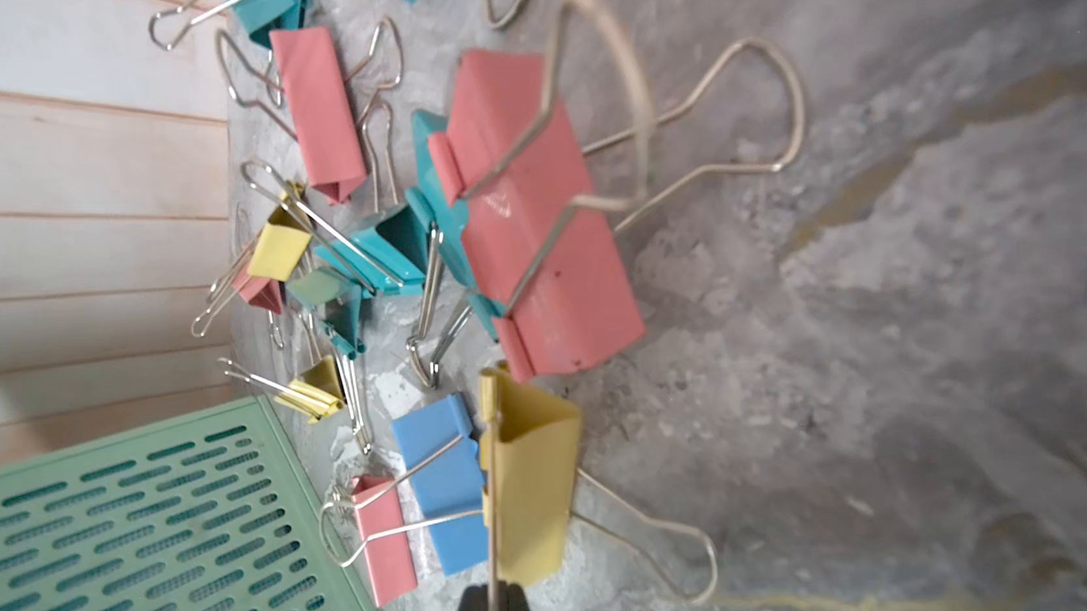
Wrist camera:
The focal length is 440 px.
A hand reaching in from which edge of the photo is more likely to knock the pink clip at (306, 56), right or left? left
Once the image is turned upside down by a half-turn rotation, is the yellow clip at (531, 441) on the right or left of the pink clip at (306, 56)? left
